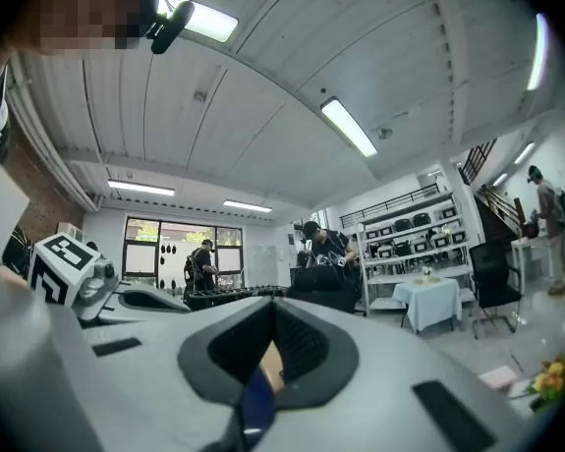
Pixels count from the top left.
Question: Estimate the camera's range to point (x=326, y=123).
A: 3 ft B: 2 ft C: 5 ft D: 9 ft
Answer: C

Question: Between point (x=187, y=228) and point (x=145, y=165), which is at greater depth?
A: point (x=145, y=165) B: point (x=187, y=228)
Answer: B

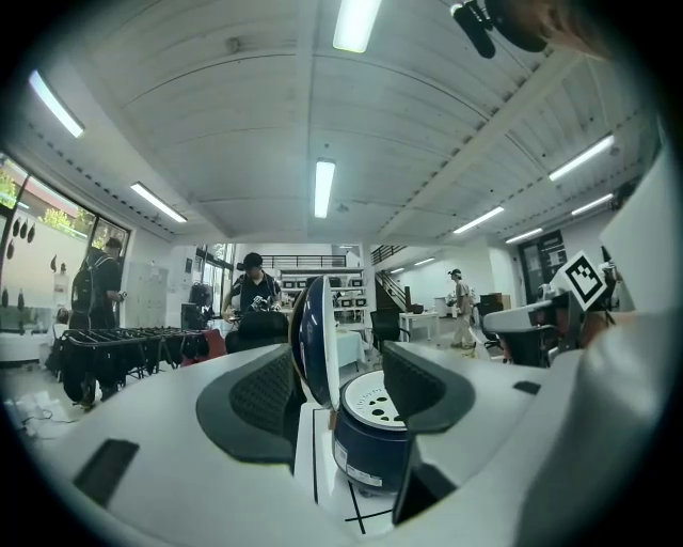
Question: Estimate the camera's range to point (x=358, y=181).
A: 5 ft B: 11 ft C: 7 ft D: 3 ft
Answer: C

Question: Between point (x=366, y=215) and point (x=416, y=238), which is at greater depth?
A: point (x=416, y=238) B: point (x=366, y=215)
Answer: A

